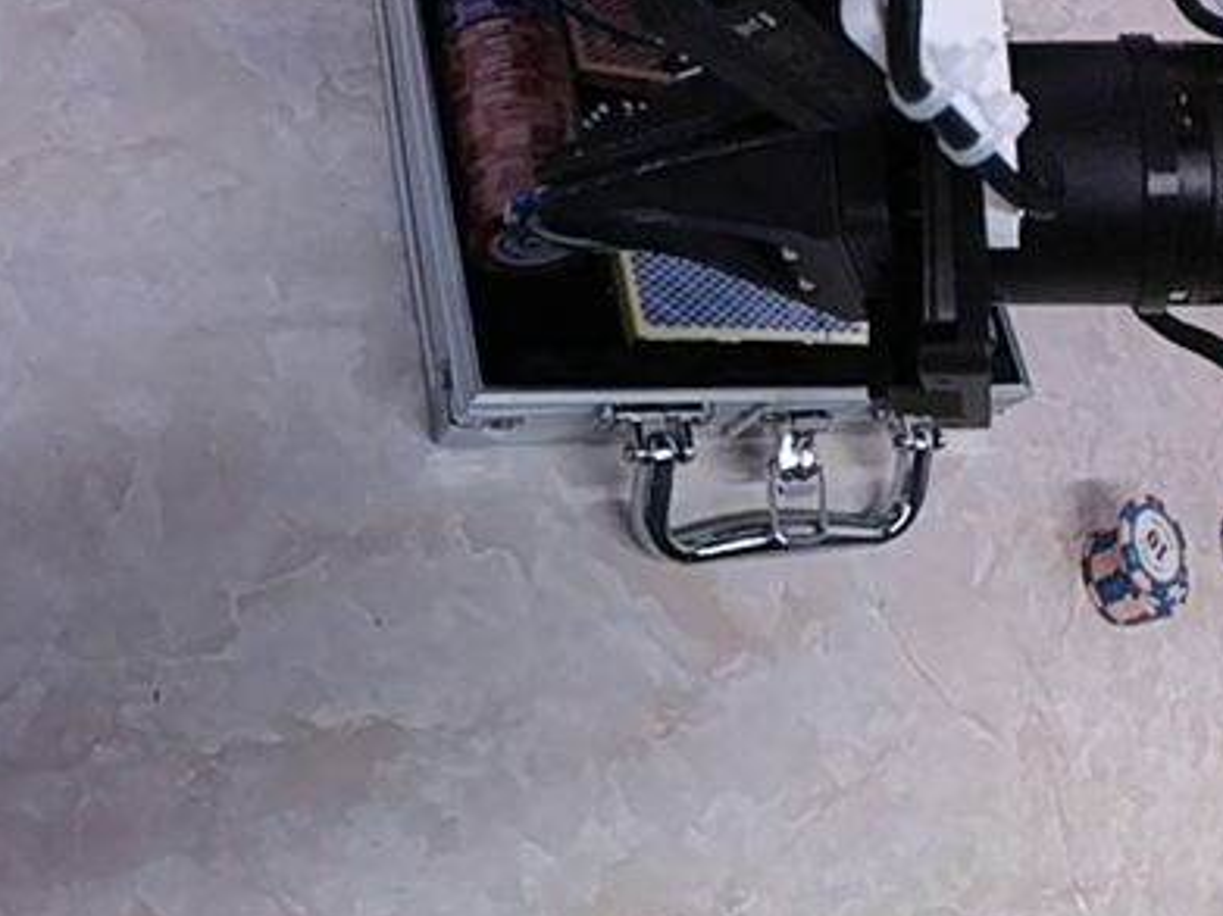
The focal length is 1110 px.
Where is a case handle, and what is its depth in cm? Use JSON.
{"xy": [799, 520], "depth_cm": 32.6}
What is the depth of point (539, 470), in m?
0.310
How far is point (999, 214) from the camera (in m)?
0.185
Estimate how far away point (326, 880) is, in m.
0.250
